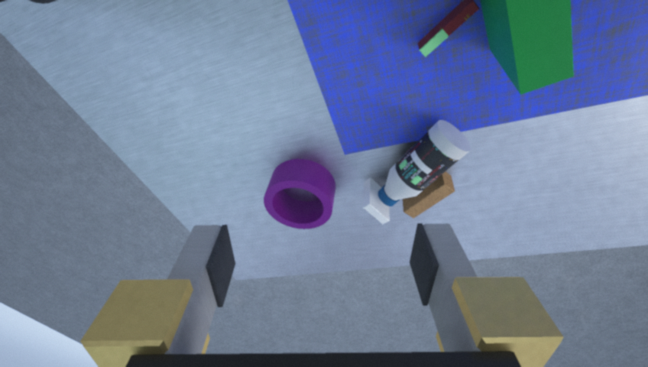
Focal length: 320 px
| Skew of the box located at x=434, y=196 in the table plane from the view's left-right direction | 55 deg |
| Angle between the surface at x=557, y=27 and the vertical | 90 deg |
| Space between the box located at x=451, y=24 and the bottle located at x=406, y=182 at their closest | 3.2in |
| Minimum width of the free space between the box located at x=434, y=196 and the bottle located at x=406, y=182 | 0.5in |
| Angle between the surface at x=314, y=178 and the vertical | 0 deg |
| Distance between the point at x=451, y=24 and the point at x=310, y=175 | 9.6in |
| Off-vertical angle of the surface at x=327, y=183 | 0 deg |
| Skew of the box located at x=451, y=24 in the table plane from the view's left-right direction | 50 deg |
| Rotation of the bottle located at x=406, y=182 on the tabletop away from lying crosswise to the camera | 60 deg |
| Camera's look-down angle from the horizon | 47 deg |
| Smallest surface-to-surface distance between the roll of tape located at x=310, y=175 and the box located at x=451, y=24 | 8.1in |
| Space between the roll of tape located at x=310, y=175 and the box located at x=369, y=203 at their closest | 1.7in |
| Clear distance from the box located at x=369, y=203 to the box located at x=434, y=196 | 0.8in |
